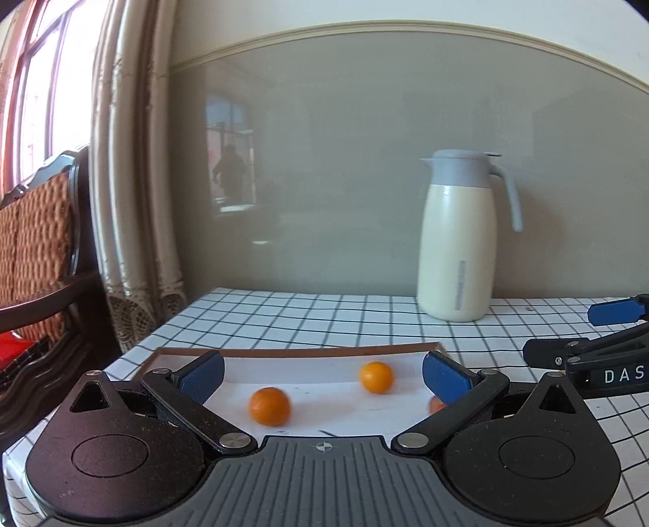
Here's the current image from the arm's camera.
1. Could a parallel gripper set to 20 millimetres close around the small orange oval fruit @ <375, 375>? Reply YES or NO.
NO
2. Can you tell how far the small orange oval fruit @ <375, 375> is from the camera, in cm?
29.9 centimetres
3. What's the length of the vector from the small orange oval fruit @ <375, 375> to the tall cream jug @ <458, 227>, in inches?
10.1 inches
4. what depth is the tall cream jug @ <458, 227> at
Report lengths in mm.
414 millimetres
